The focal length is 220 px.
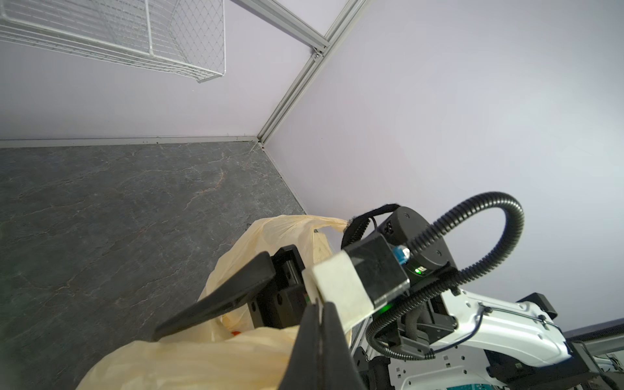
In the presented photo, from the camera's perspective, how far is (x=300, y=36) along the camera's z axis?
1.933ft

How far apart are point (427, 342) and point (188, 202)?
0.534m

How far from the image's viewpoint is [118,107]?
46.6cm

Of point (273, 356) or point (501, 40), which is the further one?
point (501, 40)

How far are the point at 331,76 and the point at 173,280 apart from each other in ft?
2.281

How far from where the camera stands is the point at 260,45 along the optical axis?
57.4 cm

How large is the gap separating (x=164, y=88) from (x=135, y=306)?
424 millimetres

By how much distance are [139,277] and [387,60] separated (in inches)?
30.65

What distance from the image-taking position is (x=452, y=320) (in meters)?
0.232

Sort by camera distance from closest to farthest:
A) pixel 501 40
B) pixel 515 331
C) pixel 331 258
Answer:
pixel 331 258
pixel 515 331
pixel 501 40

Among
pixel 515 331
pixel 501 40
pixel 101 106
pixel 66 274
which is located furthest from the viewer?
pixel 501 40

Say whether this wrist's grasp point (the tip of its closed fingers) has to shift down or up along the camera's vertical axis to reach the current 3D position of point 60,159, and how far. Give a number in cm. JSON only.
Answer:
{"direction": "up", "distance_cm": 10.8}

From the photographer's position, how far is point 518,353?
275 millimetres

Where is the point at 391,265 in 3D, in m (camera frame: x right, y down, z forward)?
(0.039, 0.035, 0.113)

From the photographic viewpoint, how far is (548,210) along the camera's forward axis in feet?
1.790

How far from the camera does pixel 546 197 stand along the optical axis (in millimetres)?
543

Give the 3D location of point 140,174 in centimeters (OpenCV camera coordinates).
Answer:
(-39.1, -3.6, 48.9)

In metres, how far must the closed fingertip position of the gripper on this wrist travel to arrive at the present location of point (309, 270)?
0.020

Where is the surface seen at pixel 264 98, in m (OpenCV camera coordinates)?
(-0.175, -0.300, 0.752)

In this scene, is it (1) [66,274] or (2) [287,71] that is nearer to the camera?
(1) [66,274]

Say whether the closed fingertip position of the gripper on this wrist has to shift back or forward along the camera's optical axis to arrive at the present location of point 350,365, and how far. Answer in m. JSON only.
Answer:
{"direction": "back", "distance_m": 0.032}

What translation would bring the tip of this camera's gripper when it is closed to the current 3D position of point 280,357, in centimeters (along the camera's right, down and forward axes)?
(-2.0, 4.1, 3.6)

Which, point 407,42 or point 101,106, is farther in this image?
point 407,42

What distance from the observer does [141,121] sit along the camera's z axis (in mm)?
520

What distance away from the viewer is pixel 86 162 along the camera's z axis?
432mm

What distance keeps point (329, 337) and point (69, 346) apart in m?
0.438

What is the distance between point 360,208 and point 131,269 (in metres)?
0.628
